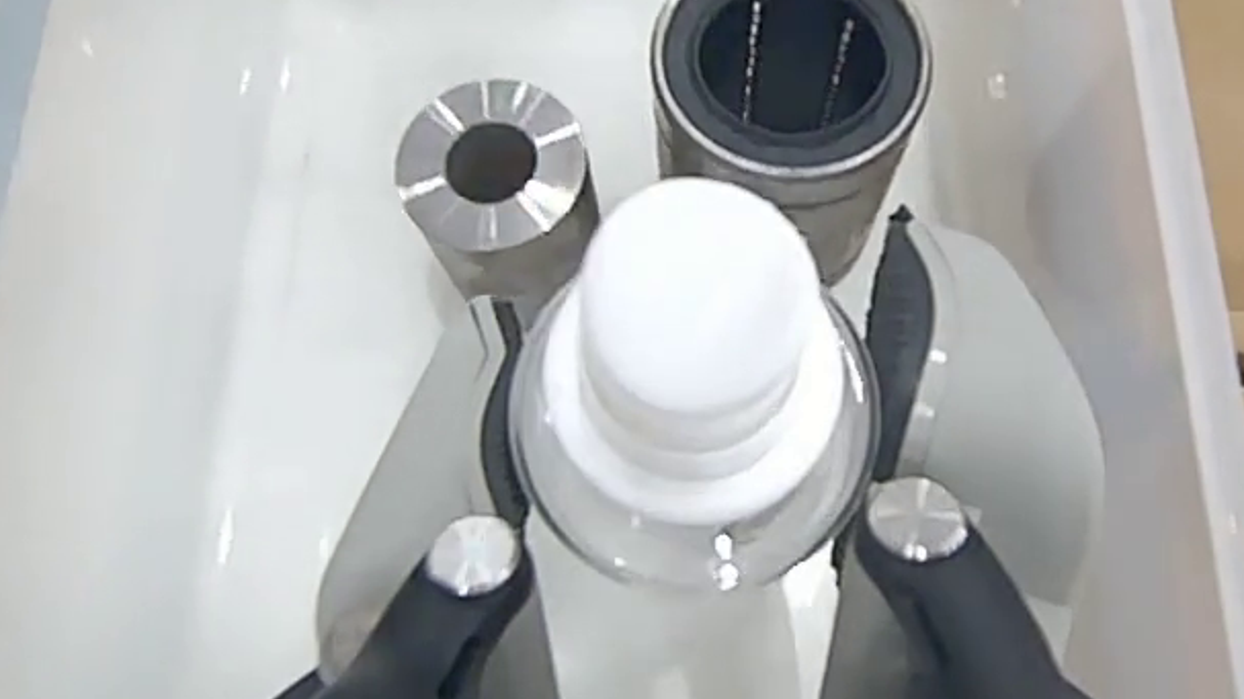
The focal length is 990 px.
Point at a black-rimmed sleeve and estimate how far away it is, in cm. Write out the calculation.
Pixel: (790, 78)
Edges: (668, 6), (900, 157)
Span in pixels = sqrt((900 - 668)**2 + (157 - 6)**2) = 277 px
Actual span ~ 5.2 cm
Distance from the camera = focal length * actual span / span in pixels = 990 * 5.2 / 277 = 18.6 cm
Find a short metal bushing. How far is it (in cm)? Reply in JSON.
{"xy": [496, 187], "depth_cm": 20.3}
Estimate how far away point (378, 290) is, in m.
0.239
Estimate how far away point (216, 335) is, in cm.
23.4
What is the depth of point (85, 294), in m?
0.186
